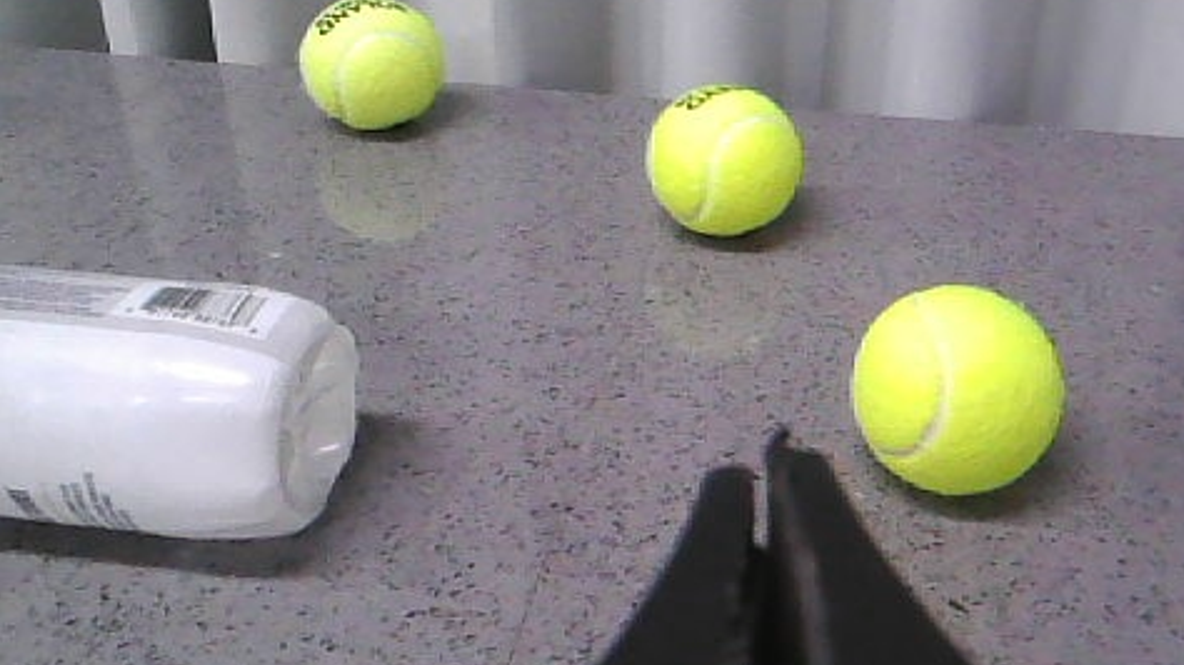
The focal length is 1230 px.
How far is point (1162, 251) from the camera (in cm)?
55.4
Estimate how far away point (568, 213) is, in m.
0.558
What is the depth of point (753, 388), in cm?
44.6
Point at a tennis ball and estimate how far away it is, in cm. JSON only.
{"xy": [957, 368], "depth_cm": 36.9}
